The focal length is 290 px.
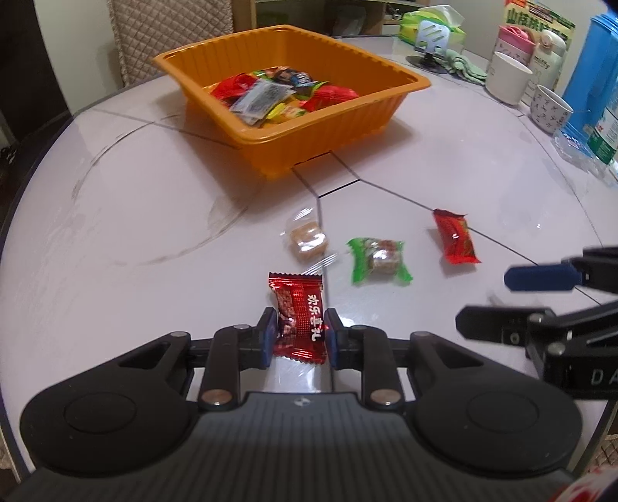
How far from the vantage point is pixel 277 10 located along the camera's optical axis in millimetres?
1036

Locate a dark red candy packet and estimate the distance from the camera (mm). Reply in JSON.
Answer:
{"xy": [299, 316], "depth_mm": 160}

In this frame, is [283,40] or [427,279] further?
[283,40]

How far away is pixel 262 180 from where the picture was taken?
24.5 cm

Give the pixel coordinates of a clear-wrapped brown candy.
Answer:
[306,239]

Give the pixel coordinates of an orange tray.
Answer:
(340,119)

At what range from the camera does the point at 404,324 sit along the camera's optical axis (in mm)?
177

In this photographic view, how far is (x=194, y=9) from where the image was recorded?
70.2 centimetres

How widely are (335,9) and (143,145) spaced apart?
4.434 feet

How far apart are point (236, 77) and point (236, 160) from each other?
5.12 inches

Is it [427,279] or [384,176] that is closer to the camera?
[427,279]

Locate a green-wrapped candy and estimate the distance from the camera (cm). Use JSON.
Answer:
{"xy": [378, 259], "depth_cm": 18.5}

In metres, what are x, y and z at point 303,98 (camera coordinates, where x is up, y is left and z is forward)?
(0.175, -0.002, 0.315)

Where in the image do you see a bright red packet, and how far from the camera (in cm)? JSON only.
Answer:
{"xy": [455, 236], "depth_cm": 19.2}

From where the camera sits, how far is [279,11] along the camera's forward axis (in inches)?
41.07

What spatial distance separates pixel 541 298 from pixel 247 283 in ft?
0.817

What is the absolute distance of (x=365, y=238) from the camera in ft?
0.639

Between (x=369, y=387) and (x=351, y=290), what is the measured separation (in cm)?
12.7

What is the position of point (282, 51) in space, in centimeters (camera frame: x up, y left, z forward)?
(29.8, 3.0, 37.2)

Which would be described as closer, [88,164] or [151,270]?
[151,270]

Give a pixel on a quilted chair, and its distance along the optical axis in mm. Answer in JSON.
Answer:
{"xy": [170, 35], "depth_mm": 731}

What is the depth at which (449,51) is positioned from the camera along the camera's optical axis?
0.427 m

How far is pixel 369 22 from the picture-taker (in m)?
0.975
